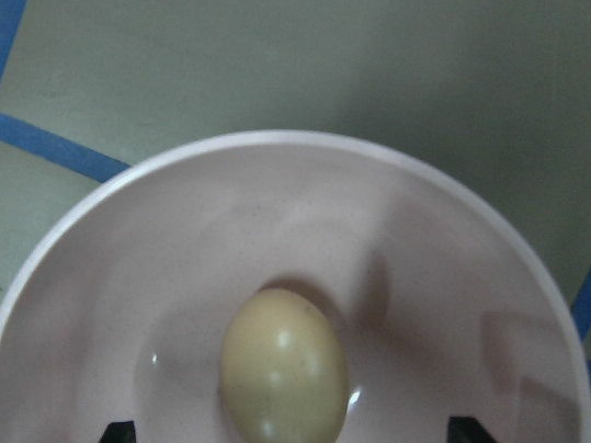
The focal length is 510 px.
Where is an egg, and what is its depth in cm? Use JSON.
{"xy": [283, 383], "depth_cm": 15.5}
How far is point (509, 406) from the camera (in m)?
0.143
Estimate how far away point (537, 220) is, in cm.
18.7
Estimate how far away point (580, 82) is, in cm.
18.1
